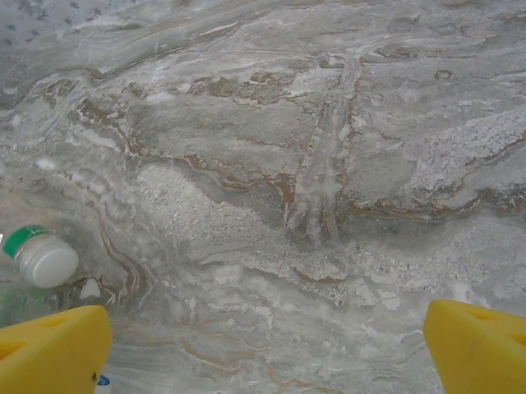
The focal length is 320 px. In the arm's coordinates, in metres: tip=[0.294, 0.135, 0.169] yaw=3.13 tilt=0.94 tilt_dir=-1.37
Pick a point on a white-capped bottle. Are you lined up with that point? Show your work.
White-capped bottle: at (45, 261)
Where the gripper would land if lowered vertically: (327, 342)
Error right in the picture ~ -0.220 m
Error up in the picture ~ 0.064 m
Picture right, in the arm's axes = (cos(yaw), sin(yaw)) = (cos(3.13), sin(3.13)) = (-1.000, 0.012)
Picture up, in the arm's axes = (-sin(yaw), cos(yaw)) = (-0.012, -1.000)
Move = error right * picture right + error up * picture up = -0.220 * (-1.000, 0.012) + 0.064 * (-0.012, -1.000) = (0.219, -0.067) m
New position = tip + move = (0.294, 0.135) + (0.219, -0.067) = (0.513, 0.068) m
Distance to move = sqrt(0.219**2 + (-0.067)**2) = 0.229 m
Lined up (within 0.02 m)? 0.229 >= 0.02, so no
